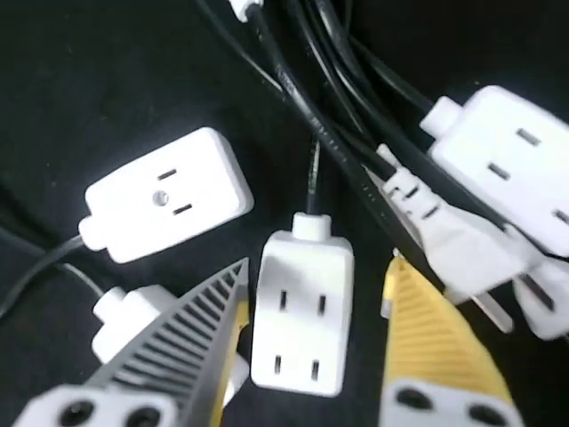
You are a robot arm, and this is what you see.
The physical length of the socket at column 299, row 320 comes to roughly 0.055 m.
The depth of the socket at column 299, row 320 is 0.126 m.
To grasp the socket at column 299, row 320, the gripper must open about 0.030 m.
